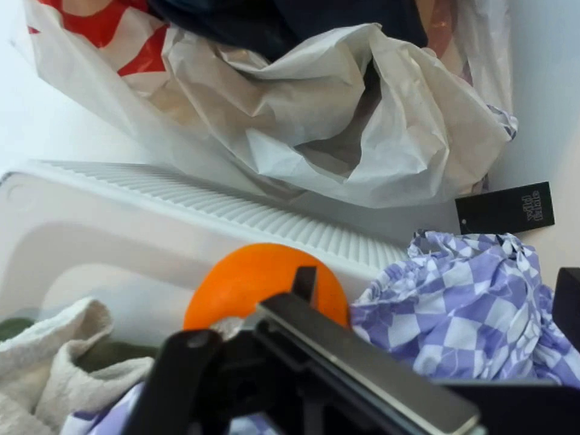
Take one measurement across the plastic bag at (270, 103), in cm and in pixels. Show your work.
Actual span ≈ 32.2 cm
Opposite edges: (82, 103), (511, 103)
Apparent span = 511 − 82 = 429 px
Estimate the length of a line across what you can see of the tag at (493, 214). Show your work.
Actual span ≈ 8.5 cm
Opposite edges: (459, 221), (552, 203)
Apparent span = √((552 − 459)² + (221 − 203)²) = 95 px
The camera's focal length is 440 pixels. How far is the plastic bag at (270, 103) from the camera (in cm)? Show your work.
Depth = focal length × actual span / apparent span = 440 × 32.2 / 429 = 33.0 cm
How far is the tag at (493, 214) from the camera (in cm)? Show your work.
Depth = focal length × actual span / apparent span = 440 × 8.5 / 95 = 39.4 cm
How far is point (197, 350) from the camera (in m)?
0.093
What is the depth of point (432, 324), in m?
0.215
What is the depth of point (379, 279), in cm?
22.9
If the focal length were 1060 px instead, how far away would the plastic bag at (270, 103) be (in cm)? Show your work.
Depth = focal length × actual span / apparent span = 1060 × 32.2 / 429 = 79.6 cm
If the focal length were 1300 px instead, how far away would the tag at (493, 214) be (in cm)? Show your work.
Depth = focal length × actual span / apparent span = 1300 × 8.5 / 95 = 116.3 cm
